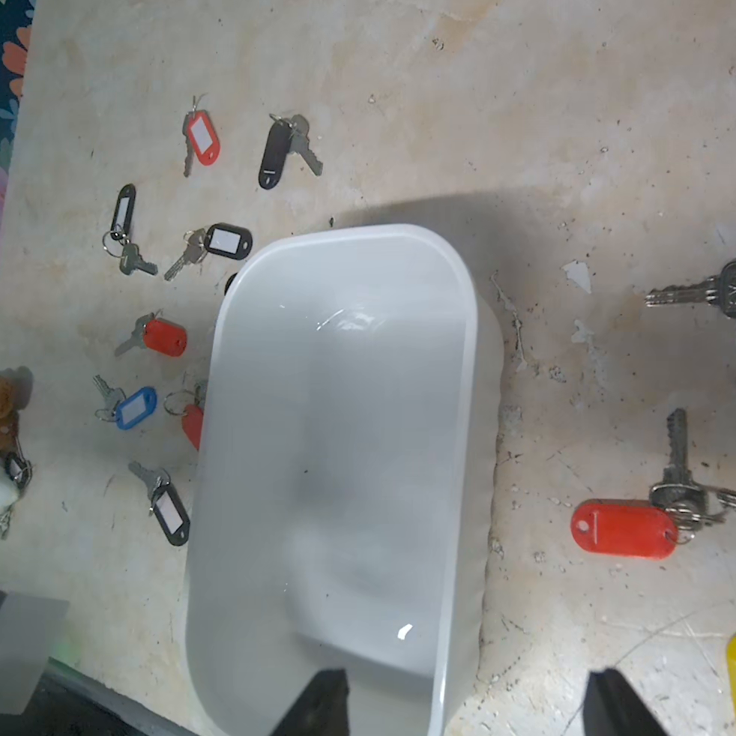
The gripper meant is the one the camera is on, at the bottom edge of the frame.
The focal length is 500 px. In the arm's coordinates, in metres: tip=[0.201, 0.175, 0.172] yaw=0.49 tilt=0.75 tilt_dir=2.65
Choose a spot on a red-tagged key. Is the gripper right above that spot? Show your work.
Red-tagged key: at (616, 526)
Spot straight below the gripper: (604, 575)
Error right in the picture ~ 0.006 m
Error up in the picture ~ 0.023 m
Picture right, in the arm's axes = (cos(yaw), sin(yaw)) = (cos(0.49), sin(0.49)) = (0.882, 0.471)
Picture up, in the arm's axes = (-sin(yaw), cos(yaw)) = (-0.471, 0.882)
Move = error right * picture right + error up * picture up = 0.006 * (0.882, 0.471) + 0.023 * (-0.471, 0.882) = (-0.006, 0.023) m
Target = tip + move = (0.201, 0.175) + (-0.006, 0.023) = (0.195, 0.198) m
Distance to move = sqrt((-0.006)**2 + 0.023**2) = 0.024 m
Lined up (within 0.02 m)? 0.024 >= 0.02, so no
